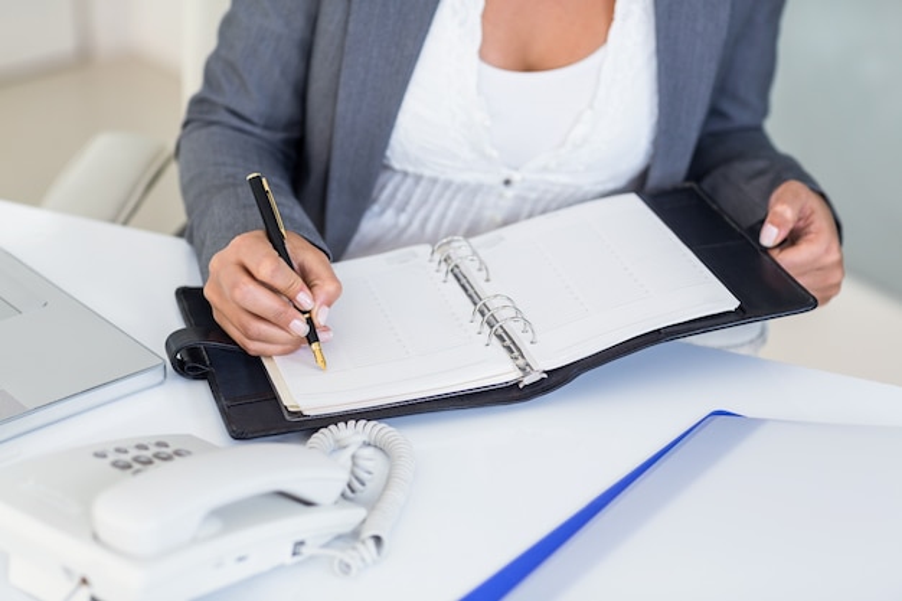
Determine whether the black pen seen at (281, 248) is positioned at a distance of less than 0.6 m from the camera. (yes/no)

No

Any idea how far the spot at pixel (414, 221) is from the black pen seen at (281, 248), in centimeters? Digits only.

31

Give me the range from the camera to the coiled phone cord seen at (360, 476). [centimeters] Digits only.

105

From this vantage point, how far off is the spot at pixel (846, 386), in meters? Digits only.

1.19

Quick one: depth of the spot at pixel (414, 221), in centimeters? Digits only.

143

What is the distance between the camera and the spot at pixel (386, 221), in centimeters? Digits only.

144

